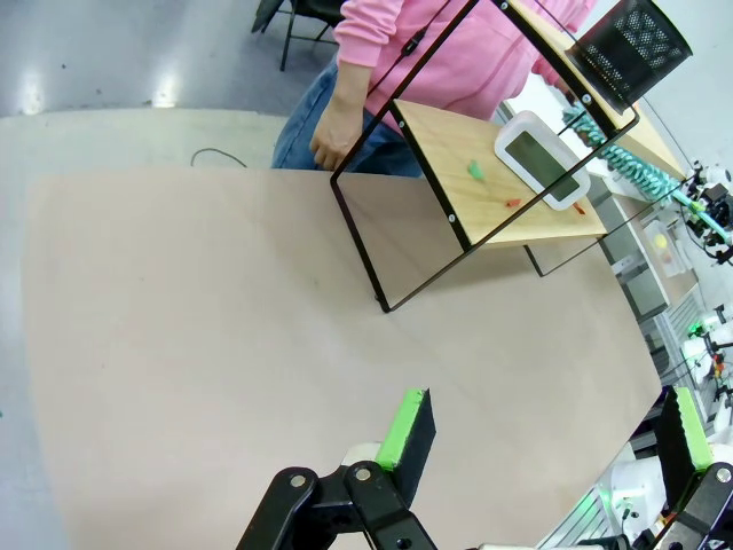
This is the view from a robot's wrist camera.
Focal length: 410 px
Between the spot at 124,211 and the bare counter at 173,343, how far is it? 162 mm.
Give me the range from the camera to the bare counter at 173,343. 380 mm.
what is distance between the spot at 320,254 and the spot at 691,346 1475 mm.
